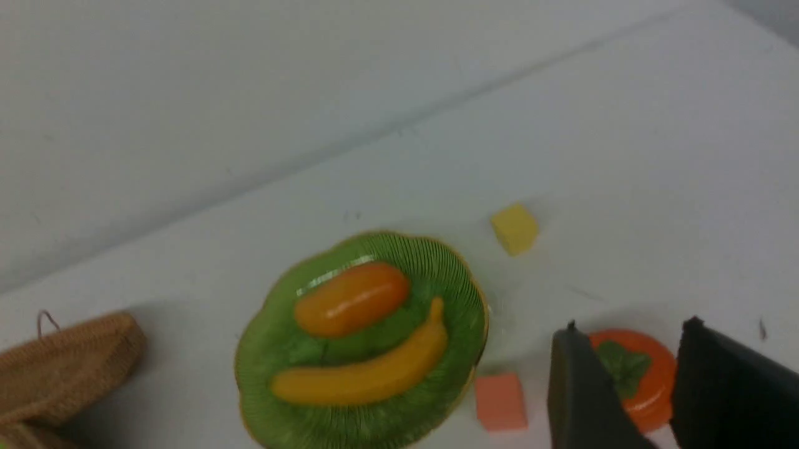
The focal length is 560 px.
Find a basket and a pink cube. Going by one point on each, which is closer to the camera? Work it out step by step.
Basket: pixel (53, 395), depth ≈ 53.0 cm
Pink cube: pixel (497, 388), depth ≈ 44.8 cm
Comparison: 44.8 < 53.0
Closer to the camera: pink cube
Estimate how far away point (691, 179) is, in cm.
55.1
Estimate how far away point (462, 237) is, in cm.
60.0
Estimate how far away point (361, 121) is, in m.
0.741
